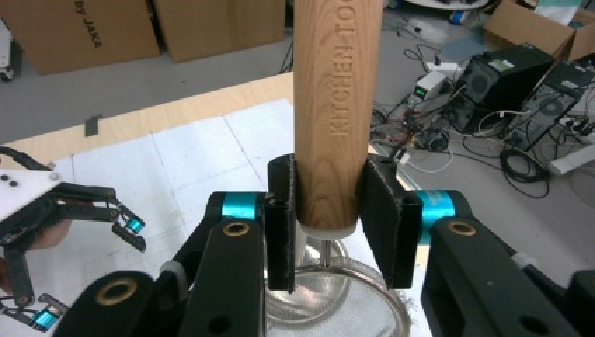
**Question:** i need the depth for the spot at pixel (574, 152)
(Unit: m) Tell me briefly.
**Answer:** 1.43m or so.

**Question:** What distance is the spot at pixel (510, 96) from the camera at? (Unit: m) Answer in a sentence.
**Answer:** I'd say 1.45m.

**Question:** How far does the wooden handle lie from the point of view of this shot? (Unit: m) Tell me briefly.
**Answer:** Around 0.09m.

